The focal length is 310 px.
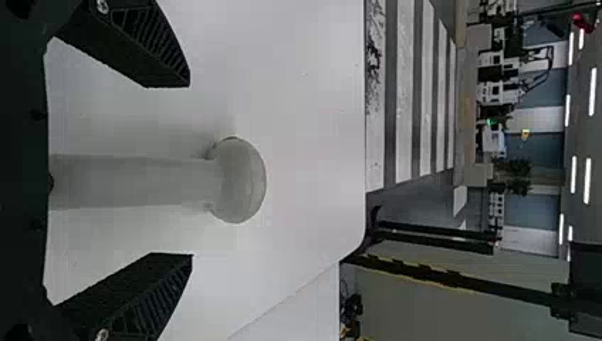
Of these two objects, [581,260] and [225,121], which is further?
[581,260]

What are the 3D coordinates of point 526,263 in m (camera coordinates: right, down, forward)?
(1.600, 0.687, 2.220)

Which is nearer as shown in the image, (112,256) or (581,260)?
(112,256)

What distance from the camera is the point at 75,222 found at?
0.21m

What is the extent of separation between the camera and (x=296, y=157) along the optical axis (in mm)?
394

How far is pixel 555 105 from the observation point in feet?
37.02

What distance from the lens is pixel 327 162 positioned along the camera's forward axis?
45.8cm

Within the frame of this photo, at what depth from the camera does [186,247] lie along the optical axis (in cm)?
27.0

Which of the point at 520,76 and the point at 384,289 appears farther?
the point at 520,76

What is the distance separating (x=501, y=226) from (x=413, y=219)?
11069 millimetres

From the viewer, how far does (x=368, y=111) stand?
2448mm

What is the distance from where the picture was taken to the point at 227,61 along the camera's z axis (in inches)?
11.68

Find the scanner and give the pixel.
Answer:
(240, 182)

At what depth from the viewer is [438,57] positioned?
442.1 cm

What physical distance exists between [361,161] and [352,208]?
87 millimetres

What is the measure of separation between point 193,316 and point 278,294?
0.413 feet

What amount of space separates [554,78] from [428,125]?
10.92 meters

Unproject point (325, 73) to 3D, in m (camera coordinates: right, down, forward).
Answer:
(0.029, -0.140, 0.448)
